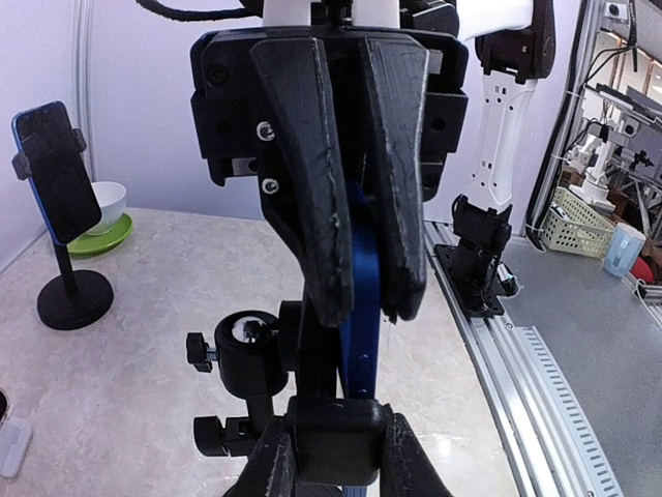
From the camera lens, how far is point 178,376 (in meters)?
0.35

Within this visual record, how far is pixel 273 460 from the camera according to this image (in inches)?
2.60

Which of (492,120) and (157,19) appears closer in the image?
(492,120)

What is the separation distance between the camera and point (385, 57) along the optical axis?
86mm

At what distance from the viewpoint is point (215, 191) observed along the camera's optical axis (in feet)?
2.40

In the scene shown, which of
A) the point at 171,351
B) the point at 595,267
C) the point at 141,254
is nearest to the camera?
the point at 171,351

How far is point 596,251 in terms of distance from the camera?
2.414ft

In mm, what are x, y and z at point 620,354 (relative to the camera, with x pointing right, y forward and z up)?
(472, 451, -172)

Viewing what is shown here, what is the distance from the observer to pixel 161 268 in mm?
503

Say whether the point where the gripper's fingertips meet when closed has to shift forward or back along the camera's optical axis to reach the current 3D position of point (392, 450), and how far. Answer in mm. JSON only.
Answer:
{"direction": "back", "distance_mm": 23}

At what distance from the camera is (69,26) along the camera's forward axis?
0.49 m

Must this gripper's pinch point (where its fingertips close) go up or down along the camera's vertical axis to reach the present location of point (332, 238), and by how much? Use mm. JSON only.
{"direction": "up", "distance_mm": 53}

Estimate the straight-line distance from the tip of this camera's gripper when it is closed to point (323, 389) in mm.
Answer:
13

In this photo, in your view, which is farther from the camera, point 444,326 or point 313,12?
point 444,326

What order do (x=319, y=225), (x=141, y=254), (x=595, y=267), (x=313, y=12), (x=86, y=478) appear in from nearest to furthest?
(x=319, y=225) < (x=313, y=12) < (x=86, y=478) < (x=141, y=254) < (x=595, y=267)

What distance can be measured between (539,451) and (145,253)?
0.60 meters

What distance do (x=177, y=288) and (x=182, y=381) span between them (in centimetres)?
16.5

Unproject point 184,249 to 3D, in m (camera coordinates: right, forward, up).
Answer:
(-0.238, 0.559, 0.000)

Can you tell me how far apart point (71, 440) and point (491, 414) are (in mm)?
435

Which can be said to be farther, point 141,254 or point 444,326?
point 141,254

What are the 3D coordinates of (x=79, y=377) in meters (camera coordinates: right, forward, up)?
(-0.271, 0.310, -0.137)

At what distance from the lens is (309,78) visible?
82mm

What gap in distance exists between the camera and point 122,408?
29.6cm

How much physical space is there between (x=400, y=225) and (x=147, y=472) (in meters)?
0.32

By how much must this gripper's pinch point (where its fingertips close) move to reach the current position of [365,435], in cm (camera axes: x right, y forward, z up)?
(0.6, -1.8, 0.8)

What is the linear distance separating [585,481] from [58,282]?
694 mm

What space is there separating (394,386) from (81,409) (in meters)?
0.33
